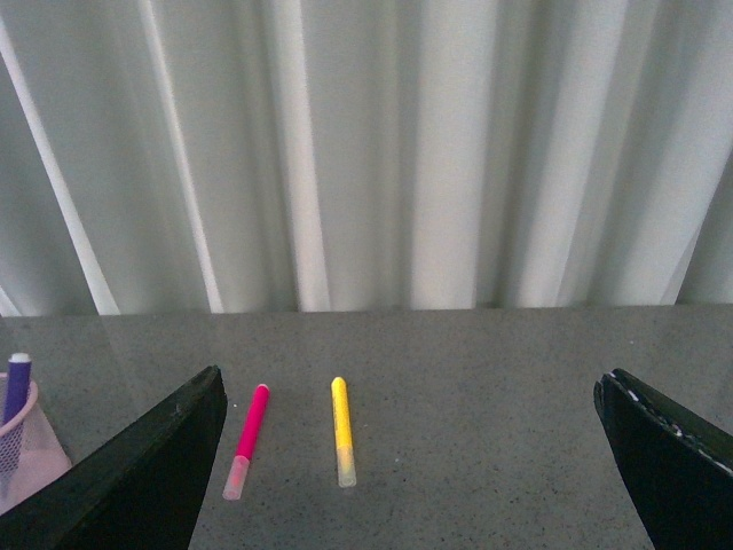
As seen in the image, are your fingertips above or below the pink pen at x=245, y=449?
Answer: Above.
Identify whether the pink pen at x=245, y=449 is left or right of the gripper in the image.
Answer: Left.
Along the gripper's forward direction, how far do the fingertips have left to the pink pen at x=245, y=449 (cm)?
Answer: 22 cm.
